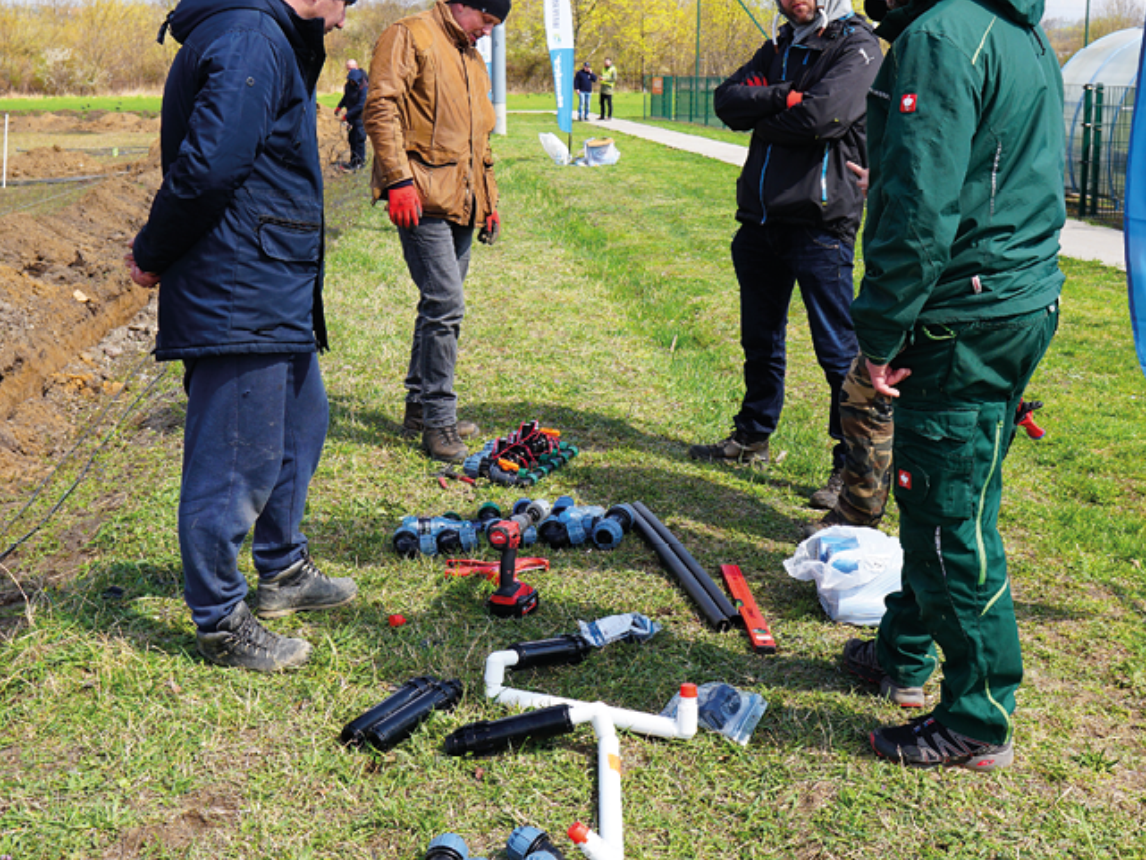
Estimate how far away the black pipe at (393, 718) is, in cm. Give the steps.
Edges: (356, 744), (454, 678)
Actual span ≈ 34.2 cm
Span in pixels = sqrt((454 - 356)^2 + (744 - 678)^2) = 118 px
Focal length ≈ 1140 px
Distance = focal length * actual span / span in pixels = 1140 * 34.2 / 118 = 330.4 cm
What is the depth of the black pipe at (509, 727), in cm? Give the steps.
Edges: (443, 749), (573, 722)
Actual span ≈ 37.3 cm
Span in pixels = sqrt((573 - 443)^2 + (749 - 722)^2) = 133 px
Distance = focal length * actual span / span in pixels = 1140 * 37.3 / 133 = 319.7 cm
